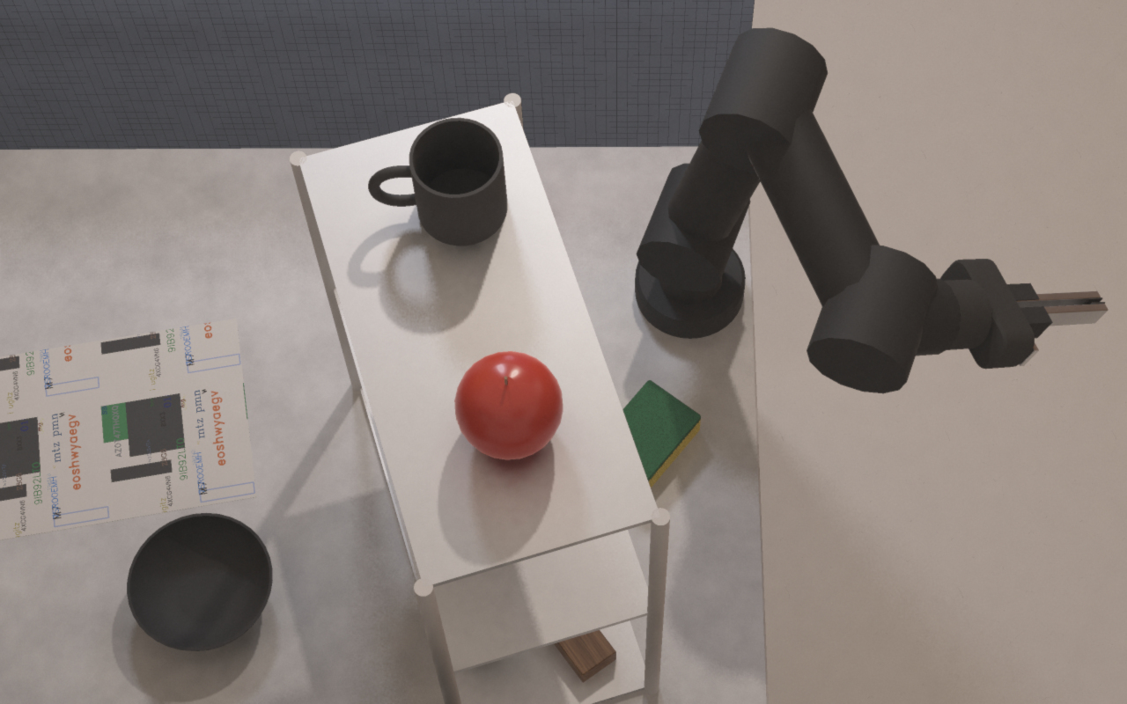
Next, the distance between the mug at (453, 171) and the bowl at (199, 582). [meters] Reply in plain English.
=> approx 0.56 m
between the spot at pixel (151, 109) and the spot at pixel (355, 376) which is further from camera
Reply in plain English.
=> The spot at pixel (151, 109) is more distant.
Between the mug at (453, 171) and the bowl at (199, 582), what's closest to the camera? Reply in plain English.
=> It's the mug.
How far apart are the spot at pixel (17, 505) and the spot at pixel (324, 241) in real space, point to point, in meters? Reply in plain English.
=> It's about 0.58 m.
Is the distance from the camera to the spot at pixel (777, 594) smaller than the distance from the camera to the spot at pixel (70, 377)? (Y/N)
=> N
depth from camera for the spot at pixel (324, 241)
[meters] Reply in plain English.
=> It's roughly 1.65 m from the lens.
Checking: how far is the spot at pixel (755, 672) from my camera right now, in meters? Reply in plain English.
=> Looks like 1.94 m.
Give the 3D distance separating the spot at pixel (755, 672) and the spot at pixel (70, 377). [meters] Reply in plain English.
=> Close to 0.78 m.
